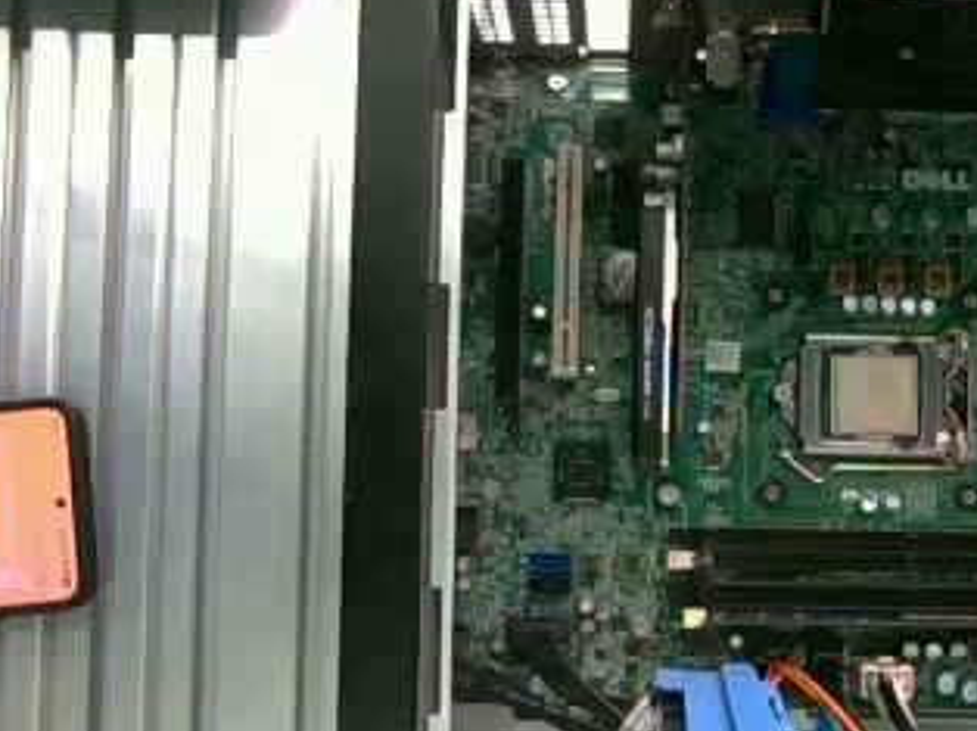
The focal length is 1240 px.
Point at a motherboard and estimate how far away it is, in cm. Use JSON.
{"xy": [782, 356], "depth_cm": 46.4}
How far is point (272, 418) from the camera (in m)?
0.473
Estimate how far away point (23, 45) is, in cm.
47.6
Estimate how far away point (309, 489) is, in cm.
47.2
